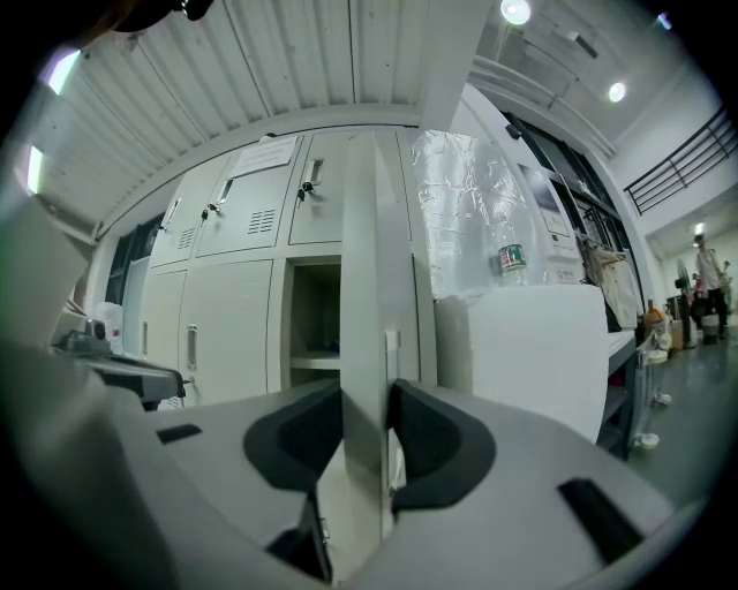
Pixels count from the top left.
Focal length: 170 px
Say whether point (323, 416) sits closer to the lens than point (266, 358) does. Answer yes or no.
yes
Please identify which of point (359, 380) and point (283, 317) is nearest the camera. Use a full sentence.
Comparing point (359, 380) and point (283, 317), the smaller distance from the camera belongs to point (359, 380).
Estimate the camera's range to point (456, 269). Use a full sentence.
From where the picture was taken, point (456, 269) is about 392 millimetres away.
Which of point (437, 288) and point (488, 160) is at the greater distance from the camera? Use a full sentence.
Of point (437, 288) and point (488, 160), the one with the larger depth is point (488, 160).
